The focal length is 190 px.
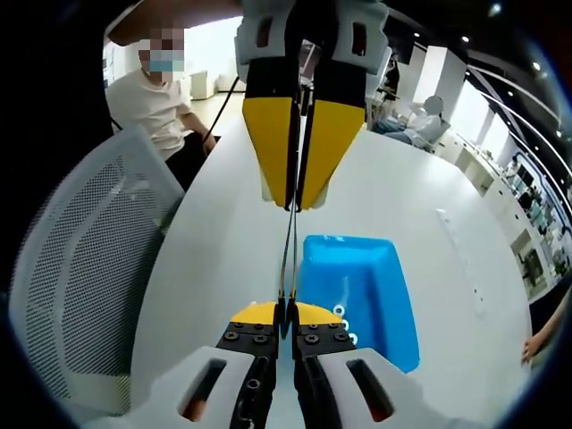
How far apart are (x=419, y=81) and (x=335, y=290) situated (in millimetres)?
4549

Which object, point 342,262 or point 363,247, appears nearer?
point 363,247

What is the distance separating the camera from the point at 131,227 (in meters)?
0.20

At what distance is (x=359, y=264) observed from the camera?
245 millimetres

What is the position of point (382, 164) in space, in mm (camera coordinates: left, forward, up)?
(-274, 484, 158)

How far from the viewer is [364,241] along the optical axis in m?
0.22

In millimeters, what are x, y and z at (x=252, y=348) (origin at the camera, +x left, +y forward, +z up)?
(14, 62, -52)

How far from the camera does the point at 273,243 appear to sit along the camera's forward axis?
0.853 feet

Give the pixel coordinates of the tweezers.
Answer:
(289, 259)

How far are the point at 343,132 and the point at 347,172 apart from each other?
37.2cm

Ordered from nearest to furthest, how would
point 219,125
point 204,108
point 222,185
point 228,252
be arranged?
point 228,252 < point 222,185 < point 219,125 < point 204,108

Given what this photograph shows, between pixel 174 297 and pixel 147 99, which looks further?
pixel 147 99

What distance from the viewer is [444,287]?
0.773ft

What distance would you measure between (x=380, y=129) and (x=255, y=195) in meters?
2.24

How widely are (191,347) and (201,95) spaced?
426.1 centimetres

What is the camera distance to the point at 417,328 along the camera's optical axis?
18.9 cm

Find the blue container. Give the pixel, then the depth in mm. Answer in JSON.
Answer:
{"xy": [380, 268], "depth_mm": 229}

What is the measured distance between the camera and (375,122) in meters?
1.96

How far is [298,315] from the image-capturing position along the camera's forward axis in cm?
9.4
